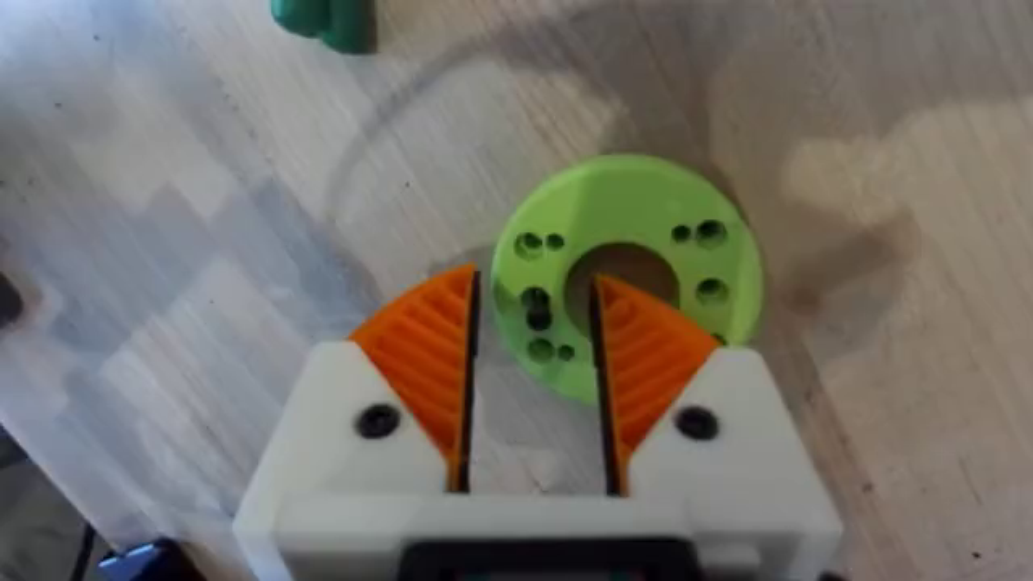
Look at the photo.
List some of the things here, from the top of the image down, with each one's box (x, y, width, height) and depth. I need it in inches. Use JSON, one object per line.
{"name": "green plastic ring", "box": [491, 155, 272, 248], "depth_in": 7.0}
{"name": "black object", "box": [521, 287, 31, 44], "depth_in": 7.7}
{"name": "black object", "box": [355, 403, 45, 36], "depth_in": 3.8}
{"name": "black object", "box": [675, 407, 45, 34], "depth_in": 3.8}

